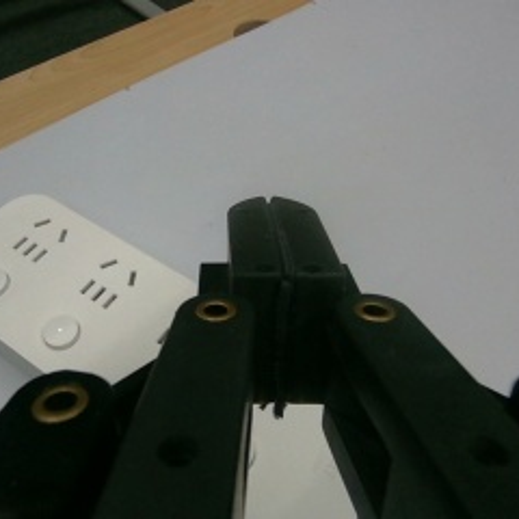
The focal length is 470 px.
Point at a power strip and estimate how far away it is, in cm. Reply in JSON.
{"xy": [59, 293], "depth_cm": 20.2}
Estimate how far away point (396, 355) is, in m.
0.07
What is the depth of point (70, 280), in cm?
20.6
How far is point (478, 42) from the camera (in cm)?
38.8
